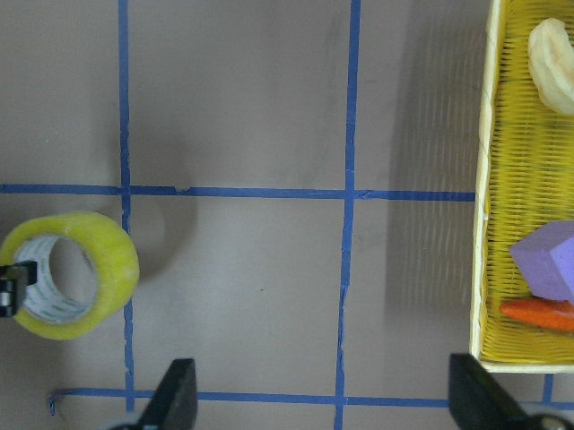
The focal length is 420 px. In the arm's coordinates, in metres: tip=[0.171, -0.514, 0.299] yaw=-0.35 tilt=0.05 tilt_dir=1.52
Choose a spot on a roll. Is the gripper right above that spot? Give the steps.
Roll: at (50, 313)
Going straight down, the gripper lands at: (306, 254)
Error right in the picture: about -0.230 m
Error up in the picture: about -0.036 m
Picture right, in the arm's axes = (cos(yaw), sin(yaw)) = (cos(-0.35), sin(-0.35)) = (0.939, -0.343)
Picture up, in the arm's axes = (-sin(yaw), cos(yaw)) = (0.343, 0.939)
Move = error right * picture right + error up * picture up = -0.230 * (0.939, -0.343) + (-0.036) * (0.343, 0.939) = (-0.228, 0.045) m
Target = tip + move = (0.171, -0.514) + (-0.228, 0.045) = (-0.057, -0.469) m
Distance to move = sqrt((-0.228)^2 + 0.045^2) = 0.232 m
Lined up (within 0.02 m)? 0.232 >= 0.02, so no
